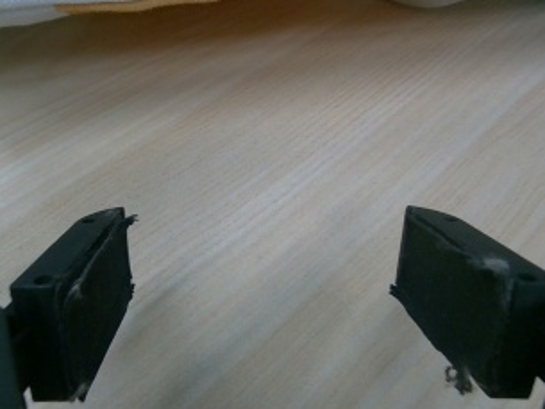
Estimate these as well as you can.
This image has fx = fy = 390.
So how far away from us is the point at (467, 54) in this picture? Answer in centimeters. About 18.9 centimeters.
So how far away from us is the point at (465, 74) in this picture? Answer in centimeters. About 18.2 centimeters.
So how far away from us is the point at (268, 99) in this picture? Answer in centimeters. About 16.0 centimeters.
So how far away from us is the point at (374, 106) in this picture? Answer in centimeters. About 16.5 centimeters.
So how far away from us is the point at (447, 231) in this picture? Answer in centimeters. About 8.3 centimeters.
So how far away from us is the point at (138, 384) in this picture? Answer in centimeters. About 10.5 centimeters.
